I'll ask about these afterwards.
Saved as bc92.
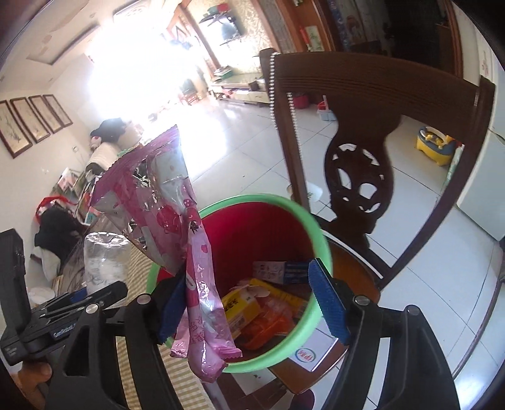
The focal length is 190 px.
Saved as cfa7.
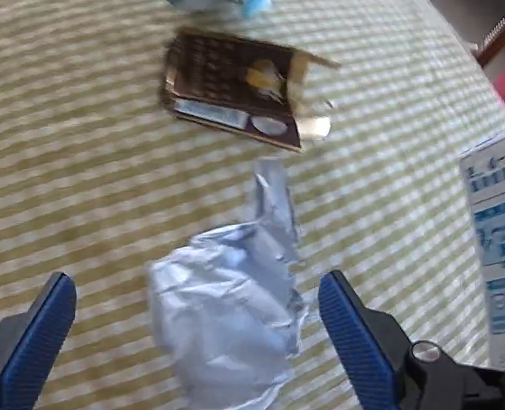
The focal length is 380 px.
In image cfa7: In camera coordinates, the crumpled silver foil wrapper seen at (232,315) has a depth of 5.0 inches.
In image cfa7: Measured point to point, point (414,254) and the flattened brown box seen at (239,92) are 5.2 inches apart.
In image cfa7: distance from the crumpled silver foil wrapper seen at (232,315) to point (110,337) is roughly 2.3 inches
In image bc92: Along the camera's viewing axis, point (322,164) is 53.7 inches out.
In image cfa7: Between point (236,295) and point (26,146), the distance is 4.8 inches.
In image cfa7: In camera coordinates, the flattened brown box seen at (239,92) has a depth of 7.3 inches.
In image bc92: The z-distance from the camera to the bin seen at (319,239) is 7.9 inches.
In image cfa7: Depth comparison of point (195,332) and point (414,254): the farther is point (414,254).
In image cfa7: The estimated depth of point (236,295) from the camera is 5.0 inches.
